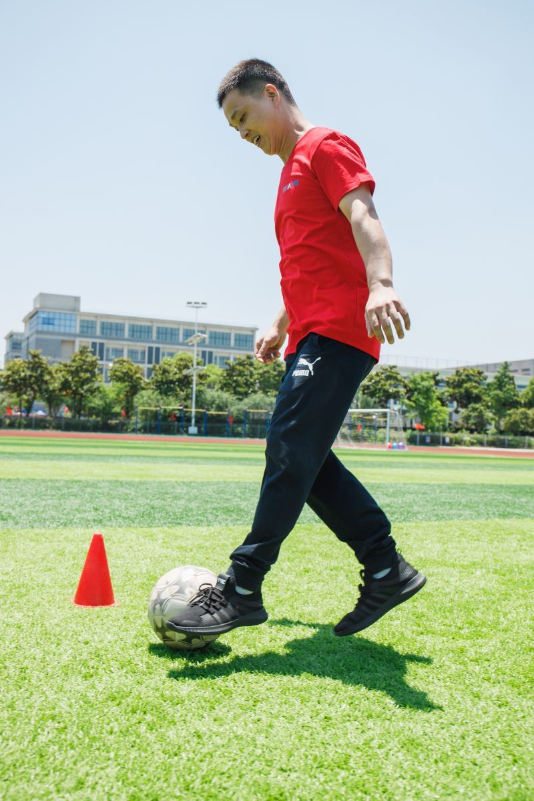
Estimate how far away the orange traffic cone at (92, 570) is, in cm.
301.4
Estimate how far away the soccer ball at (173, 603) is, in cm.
251.4
